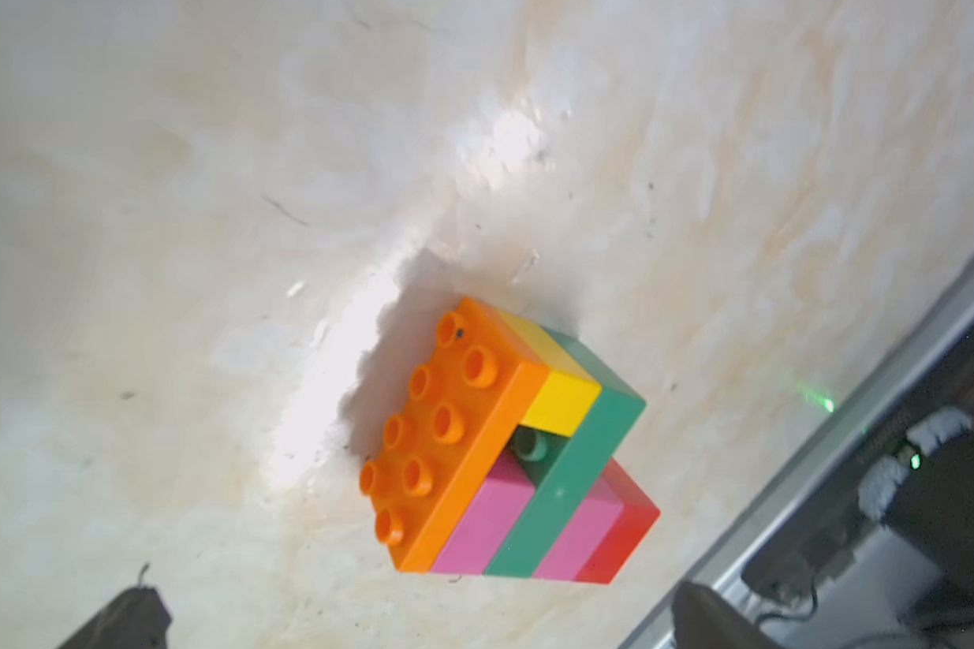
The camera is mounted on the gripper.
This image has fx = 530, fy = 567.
The longest visible dimension of the orange studded oblong brick is 64 millimeters.
The camera's distance to the orange studded oblong brick comes out to 133 millimeters.
